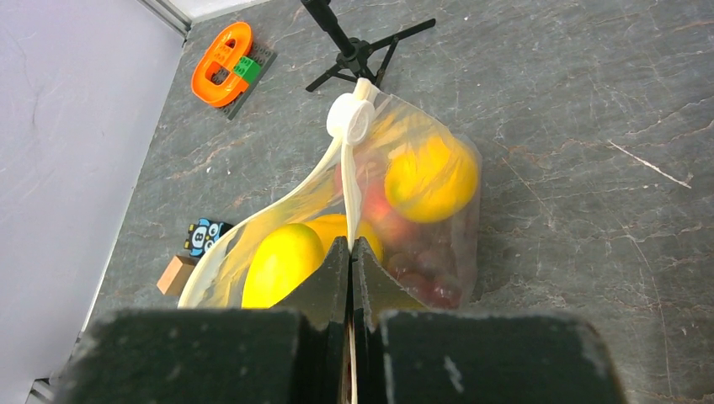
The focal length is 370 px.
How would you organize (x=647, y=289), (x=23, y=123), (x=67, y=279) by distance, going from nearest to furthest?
1. (x=647, y=289)
2. (x=23, y=123)
3. (x=67, y=279)

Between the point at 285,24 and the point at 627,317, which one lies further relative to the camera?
the point at 285,24

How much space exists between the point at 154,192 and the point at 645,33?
26.95 inches

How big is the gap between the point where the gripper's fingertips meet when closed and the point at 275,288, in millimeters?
80

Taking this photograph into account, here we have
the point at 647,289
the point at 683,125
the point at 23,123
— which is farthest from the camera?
the point at 23,123

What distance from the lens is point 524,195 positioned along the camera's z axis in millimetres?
339

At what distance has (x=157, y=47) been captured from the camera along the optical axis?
74.5 cm

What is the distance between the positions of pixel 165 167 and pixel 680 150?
2.214 feet

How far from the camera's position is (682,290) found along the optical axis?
26.7 cm

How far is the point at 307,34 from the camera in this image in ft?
1.82

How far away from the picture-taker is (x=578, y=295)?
0.30m

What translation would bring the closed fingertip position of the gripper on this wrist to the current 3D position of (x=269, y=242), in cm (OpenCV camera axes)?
(-5.1, 0.7, 7.2)

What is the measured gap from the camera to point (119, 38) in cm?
68.4

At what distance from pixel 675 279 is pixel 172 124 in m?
0.71

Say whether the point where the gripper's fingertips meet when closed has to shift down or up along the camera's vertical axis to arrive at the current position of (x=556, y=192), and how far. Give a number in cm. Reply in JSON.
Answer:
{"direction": "up", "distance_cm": 2.7}

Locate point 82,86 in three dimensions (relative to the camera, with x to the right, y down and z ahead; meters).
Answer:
(-0.481, -0.207, 0.637)

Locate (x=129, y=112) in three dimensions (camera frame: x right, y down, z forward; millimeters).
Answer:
(-443, -178, 708)

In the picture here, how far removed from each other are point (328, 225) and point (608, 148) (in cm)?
26.5

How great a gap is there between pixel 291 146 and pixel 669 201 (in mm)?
405

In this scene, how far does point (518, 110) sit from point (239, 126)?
1.300 ft

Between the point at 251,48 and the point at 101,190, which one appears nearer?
the point at 251,48

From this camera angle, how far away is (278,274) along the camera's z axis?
0.692 ft

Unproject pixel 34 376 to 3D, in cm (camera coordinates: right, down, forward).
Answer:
(-53.7, 29.0, 60.5)

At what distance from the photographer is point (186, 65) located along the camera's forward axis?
0.69m

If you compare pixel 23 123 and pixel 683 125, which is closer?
pixel 683 125

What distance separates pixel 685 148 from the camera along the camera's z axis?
0.29 metres

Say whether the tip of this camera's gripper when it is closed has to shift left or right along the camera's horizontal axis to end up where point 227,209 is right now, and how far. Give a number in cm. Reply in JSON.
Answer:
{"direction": "left", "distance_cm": 18.0}
